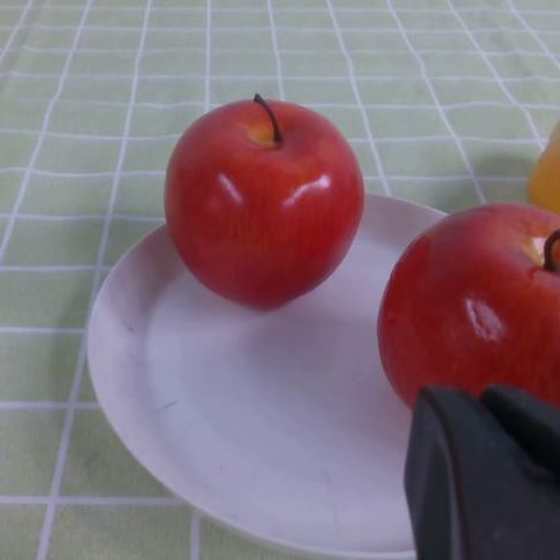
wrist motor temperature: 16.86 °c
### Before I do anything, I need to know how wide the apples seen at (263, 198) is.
78 millimeters

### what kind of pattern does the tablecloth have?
a grid of white lines

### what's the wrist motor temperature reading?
the wrist motor is at 16.86 °c.

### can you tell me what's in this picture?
two shiny red apples sit on a white plate on a green checked cloth, with part of a dark gripper and something yellow-orange at the edges.

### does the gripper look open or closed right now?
it looks closed, or nearly so

